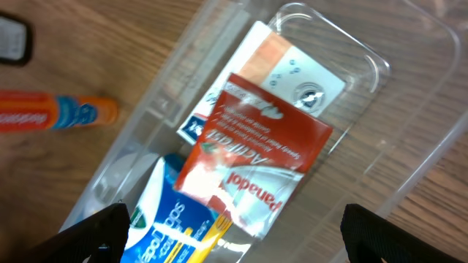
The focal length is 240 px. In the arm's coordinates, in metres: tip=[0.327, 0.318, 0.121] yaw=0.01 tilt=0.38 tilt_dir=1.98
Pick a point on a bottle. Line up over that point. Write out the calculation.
Bottle: at (33, 110)
Going straight down, the gripper lands at: (246, 177)
Offset right in the picture ≈ -0.143 m
Offset up in the picture ≈ 0.043 m
Picture right, in the arm's axes = (cos(yaw), sin(yaw)) = (cos(0.01), sin(0.01)) = (1.000, 0.010)
Picture up, in the arm's axes = (-sin(yaw), cos(yaw)) = (-0.010, 1.000)
Move = offset right · picture right + offset up · picture up = -0.143 · (1.000, 0.010) + 0.043 · (-0.010, 1.000) = (-0.143, 0.042) m
Goal = tip + move = (0.327, 0.318) + (-0.143, 0.042) = (0.184, 0.360) m
Length of the move = √((-0.143)² + 0.042²) = 0.149 m
Lined up already (within 0.02 m)? 0.149 ≥ 0.02, so no
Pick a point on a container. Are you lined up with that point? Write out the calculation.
Container: at (385, 43)
Going straight down, the gripper lands at: (246, 177)
Offset right in the picture ≈ 0.109 m
Offset up in the picture ≈ 0.100 m
Picture right, in the arm's axes = (cos(yaw), sin(yaw)) = (cos(0.01), sin(0.01)) = (1.000, 0.010)
Picture up, in the arm's axes = (-sin(yaw), cos(yaw)) = (-0.010, 1.000)
Move = offset right · picture right + offset up · picture up = 0.109 · (1.000, 0.010) + 0.100 · (-0.010, 1.000) = (0.108, 0.101) m
Goal = tip + move = (0.327, 0.318) + (0.108, 0.101) = (0.435, 0.419) m
Length of the move = √(0.108² + 0.101²) = 0.148 m
Lined up (within 0.02 m)? 0.148 ≥ 0.02, so no
